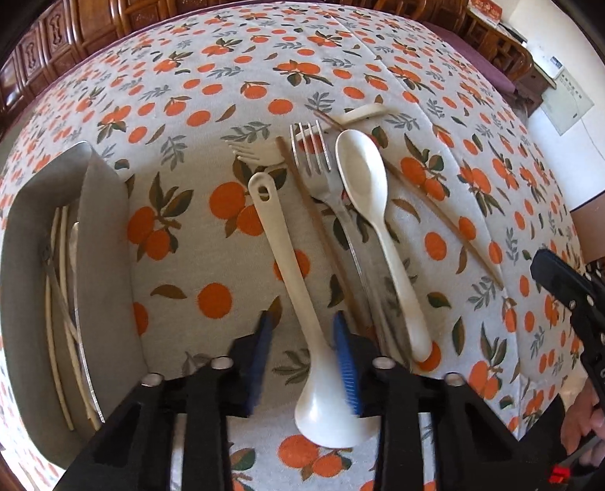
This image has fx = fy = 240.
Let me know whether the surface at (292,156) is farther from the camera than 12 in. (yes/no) no
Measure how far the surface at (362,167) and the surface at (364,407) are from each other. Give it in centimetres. approx. 13.8 cm
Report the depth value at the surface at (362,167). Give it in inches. approx. 5.9 in
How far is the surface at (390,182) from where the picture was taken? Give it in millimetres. approx. 163 mm
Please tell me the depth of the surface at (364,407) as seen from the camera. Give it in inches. approx. 2.4 in
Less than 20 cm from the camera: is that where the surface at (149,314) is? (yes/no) yes
